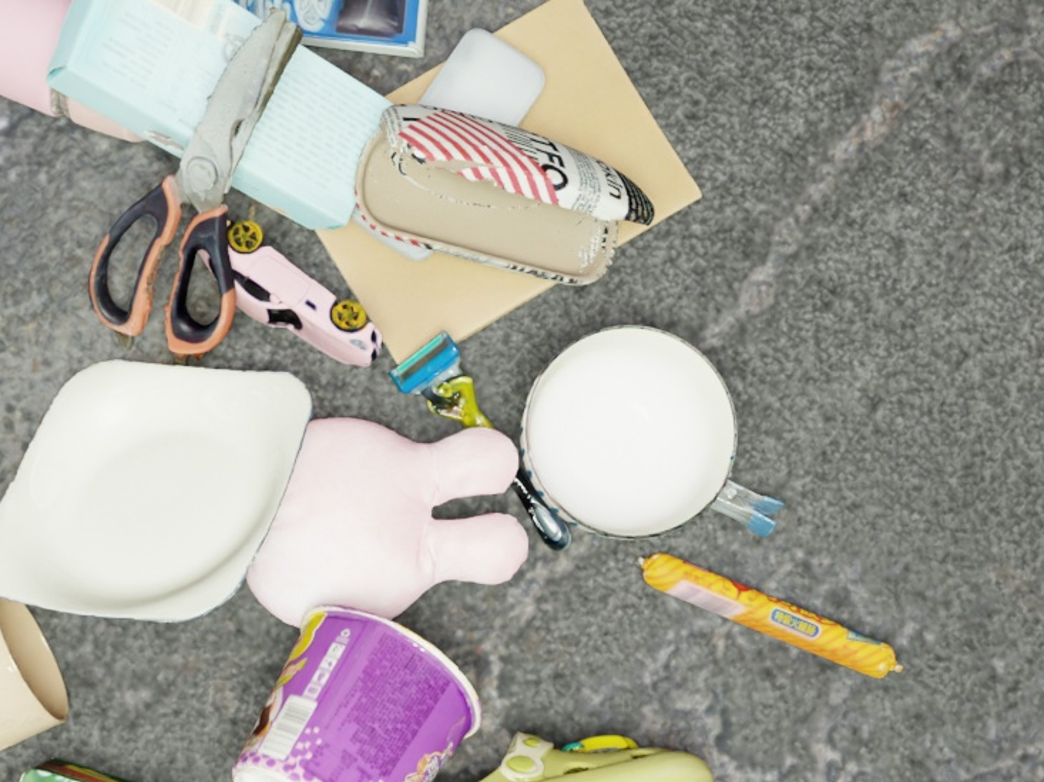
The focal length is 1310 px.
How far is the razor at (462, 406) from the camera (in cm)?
75.0
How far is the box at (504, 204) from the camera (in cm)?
72.0
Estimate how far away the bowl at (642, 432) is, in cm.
73.1
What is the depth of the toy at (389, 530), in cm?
72.7
